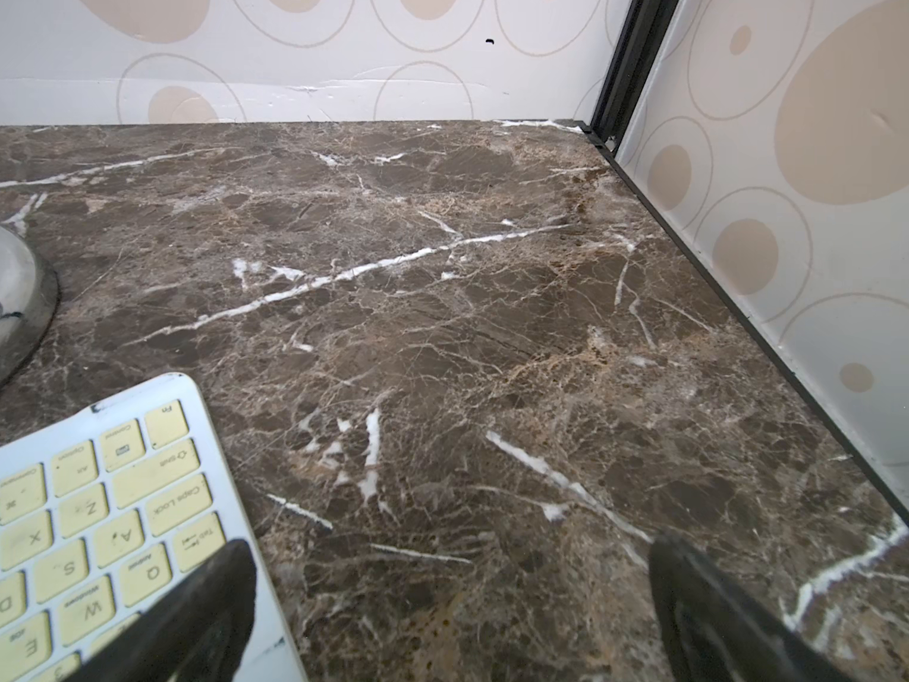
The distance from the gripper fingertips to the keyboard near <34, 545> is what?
About 15.7 centimeters.
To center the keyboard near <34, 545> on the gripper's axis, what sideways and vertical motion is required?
Left by 14.9 centimeters / down by 3.9 centimeters.
